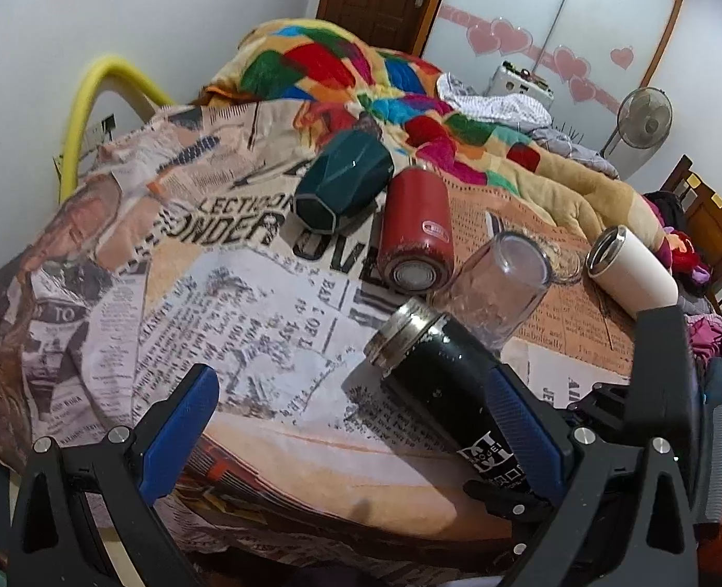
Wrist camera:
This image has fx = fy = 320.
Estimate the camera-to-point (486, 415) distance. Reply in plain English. The camera is 6.3 inches from point (486, 415).
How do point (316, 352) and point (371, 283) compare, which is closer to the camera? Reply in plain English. That would be point (316, 352).
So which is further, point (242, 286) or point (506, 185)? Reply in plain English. It's point (506, 185).
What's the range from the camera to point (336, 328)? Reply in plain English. Maybe 9.2 inches.
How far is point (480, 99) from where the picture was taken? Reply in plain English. It's about 32.9 inches away.
